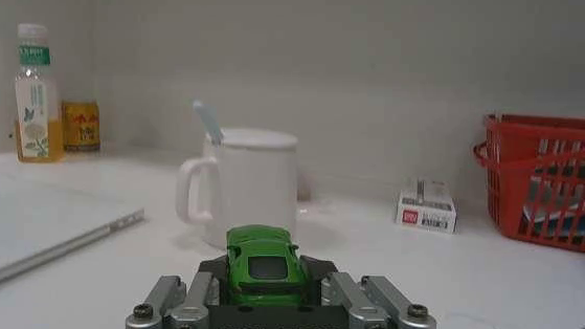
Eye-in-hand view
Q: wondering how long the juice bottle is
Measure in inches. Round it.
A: 8
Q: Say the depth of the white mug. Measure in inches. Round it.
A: 13
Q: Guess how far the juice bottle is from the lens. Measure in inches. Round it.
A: 24
